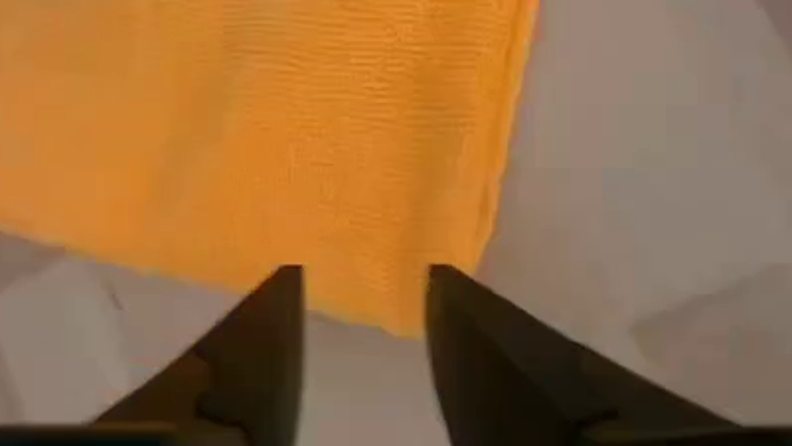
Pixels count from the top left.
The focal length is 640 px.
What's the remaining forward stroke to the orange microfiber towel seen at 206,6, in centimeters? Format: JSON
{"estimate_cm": 10.6}

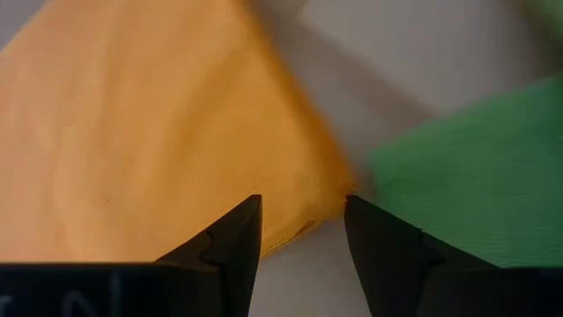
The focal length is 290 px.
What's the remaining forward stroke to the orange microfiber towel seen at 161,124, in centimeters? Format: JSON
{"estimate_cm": 4.5}

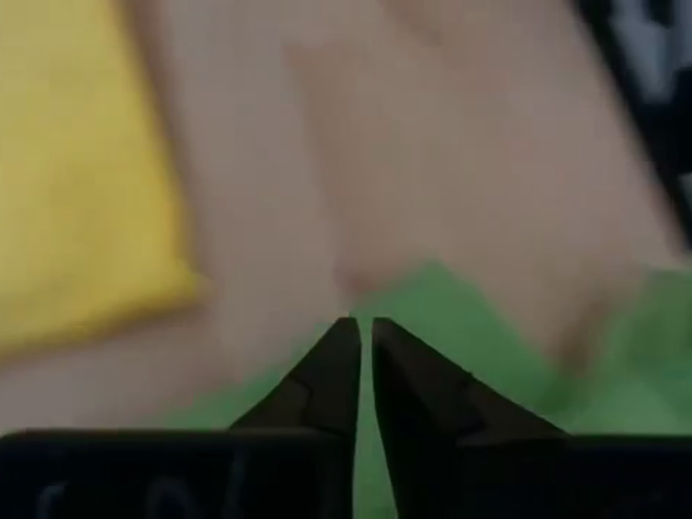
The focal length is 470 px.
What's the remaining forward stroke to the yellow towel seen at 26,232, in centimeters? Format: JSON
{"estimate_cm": 4.4}

